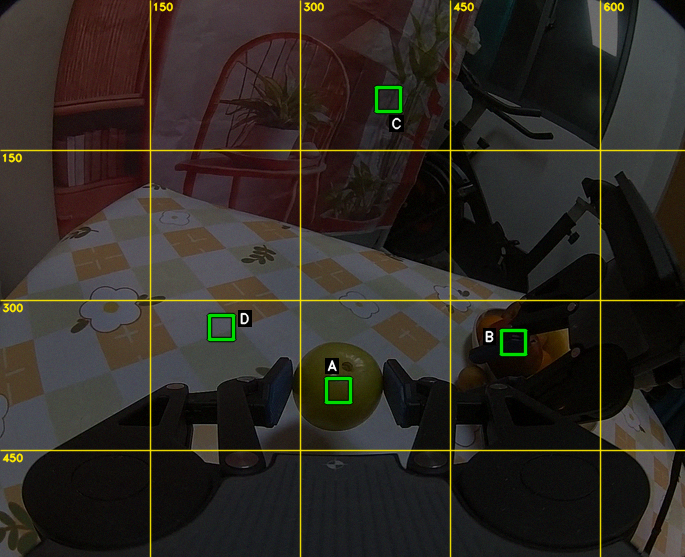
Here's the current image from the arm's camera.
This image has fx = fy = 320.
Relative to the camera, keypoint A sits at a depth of 13.1 centimetres.
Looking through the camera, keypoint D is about 22.8 centimetres away.
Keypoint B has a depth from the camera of 22.8 centimetres.
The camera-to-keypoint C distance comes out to 83.0 centimetres.
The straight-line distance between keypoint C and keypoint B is 85.5 centimetres.
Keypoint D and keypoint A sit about 13.1 centimetres from each other.
